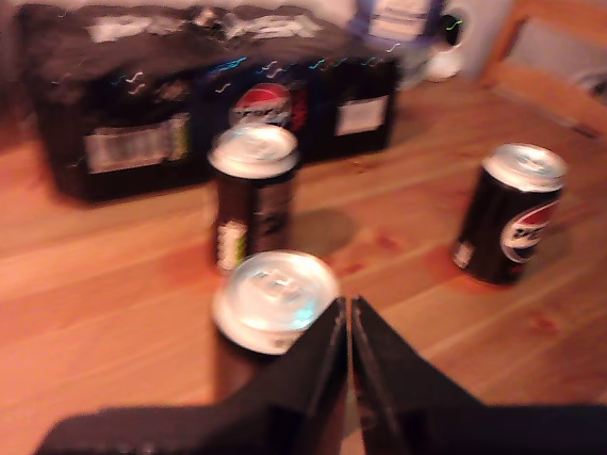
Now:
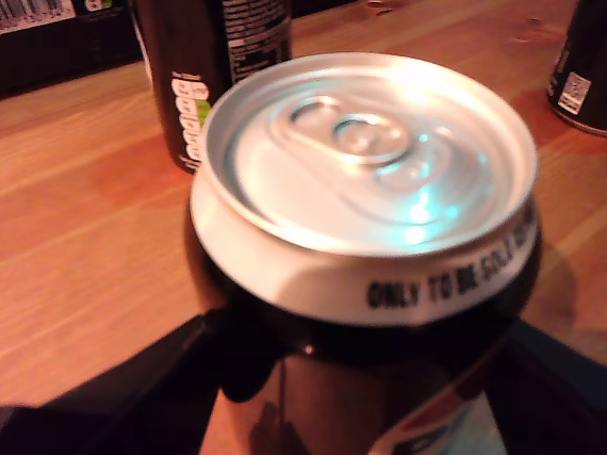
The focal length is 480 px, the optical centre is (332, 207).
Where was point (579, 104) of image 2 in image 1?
[466, 263]
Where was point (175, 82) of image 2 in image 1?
[220, 227]
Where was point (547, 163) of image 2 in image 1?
[439, 295]
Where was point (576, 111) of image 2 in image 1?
[463, 266]
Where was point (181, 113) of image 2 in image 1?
[219, 242]
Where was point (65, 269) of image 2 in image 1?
[140, 324]
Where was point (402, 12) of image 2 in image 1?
[374, 173]
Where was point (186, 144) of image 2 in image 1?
[218, 259]
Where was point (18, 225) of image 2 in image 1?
[113, 294]
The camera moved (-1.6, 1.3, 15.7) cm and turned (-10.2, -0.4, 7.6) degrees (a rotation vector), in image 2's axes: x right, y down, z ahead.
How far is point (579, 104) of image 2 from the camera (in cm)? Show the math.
Match in image 1: (466, 263)
Lens distortion: small
Corrected for the turn = (466, 263) rotated by (10.2, 0.4, -7.6) degrees = (470, 159)
Parallax in x = 470 − 579 = -109 px
Pixels from centre = 470 − 332 = 138 px
Depth = (focal length × move right − pixels from centre × move ahead) / parallax = (480 × (-1.6) − 138 × 15.7) / (-109) = (-768 − 2166.6) / (-109) = -2934.6 / (-109) = 26.9 cm
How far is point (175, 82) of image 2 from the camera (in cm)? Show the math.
Match in image 1: (220, 227)
Lens distortion: small
Corrected for the turn = (220, 227) rotated by (10.2, 0.4, -7.6) degrees = (221, 156)
Parallax in y = 156 − 82 = 74 px
Pixels from centre = 156 − 207 = -51 px
Depth = (focal length × move down − pixels from centre × move ahead) / parallax = (480 × 1.3 − (-51) × 15.7) / 74 = (624 − (-800.7)) / 74 = 1424.7 / 74 = 19.3 cm
